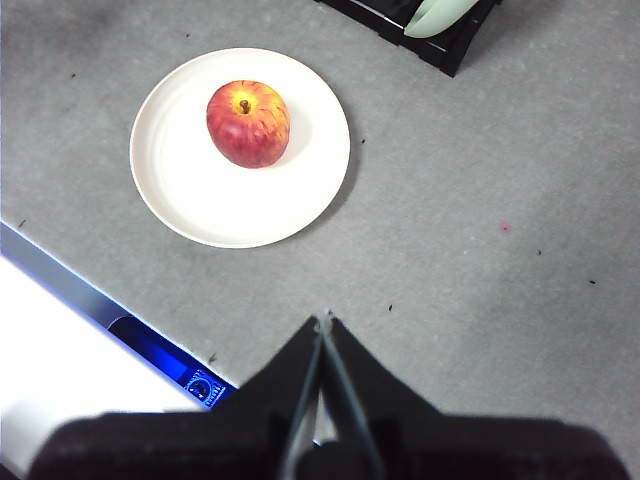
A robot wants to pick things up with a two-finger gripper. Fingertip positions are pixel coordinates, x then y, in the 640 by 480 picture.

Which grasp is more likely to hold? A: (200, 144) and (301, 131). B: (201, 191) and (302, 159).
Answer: A

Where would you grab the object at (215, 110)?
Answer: [[200, 141], [299, 113]]

